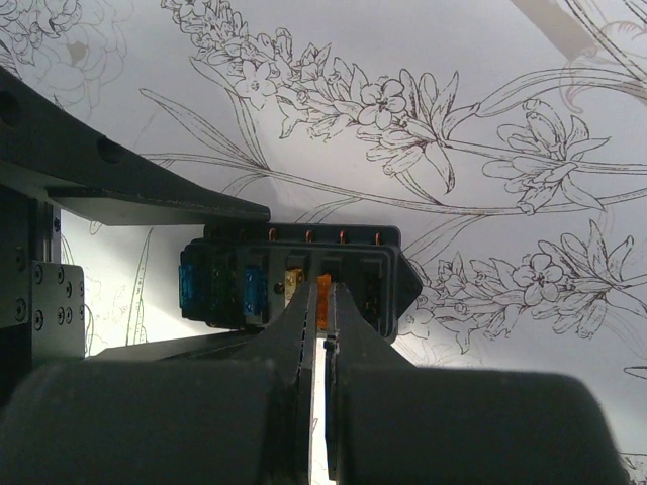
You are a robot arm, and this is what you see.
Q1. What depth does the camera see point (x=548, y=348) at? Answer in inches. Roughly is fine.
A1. 7 inches

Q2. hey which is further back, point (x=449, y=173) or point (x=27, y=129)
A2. Point (x=449, y=173)

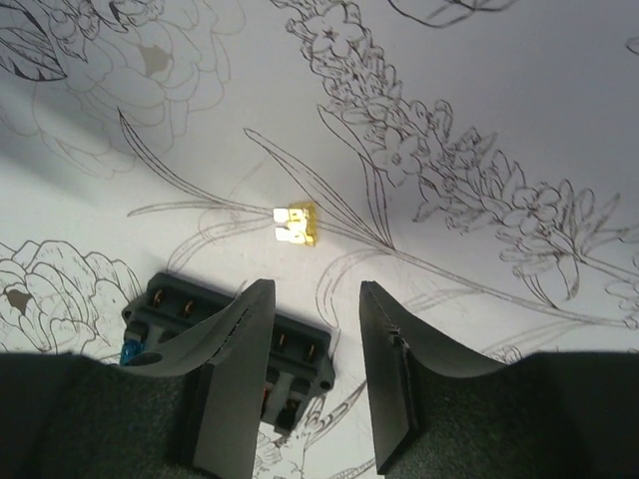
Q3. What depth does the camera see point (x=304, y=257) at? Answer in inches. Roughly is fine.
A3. 7 inches

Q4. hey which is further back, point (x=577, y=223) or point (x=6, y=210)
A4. Point (x=6, y=210)

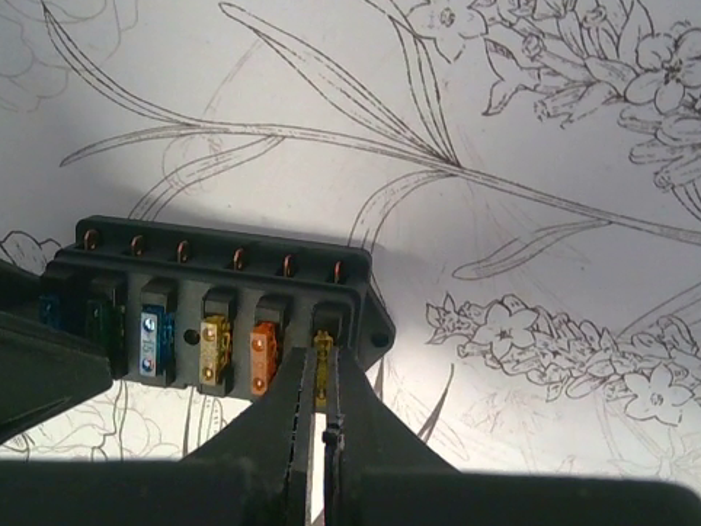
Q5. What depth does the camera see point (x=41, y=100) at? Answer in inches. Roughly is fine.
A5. 7 inches

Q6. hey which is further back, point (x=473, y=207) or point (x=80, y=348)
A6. Point (x=473, y=207)

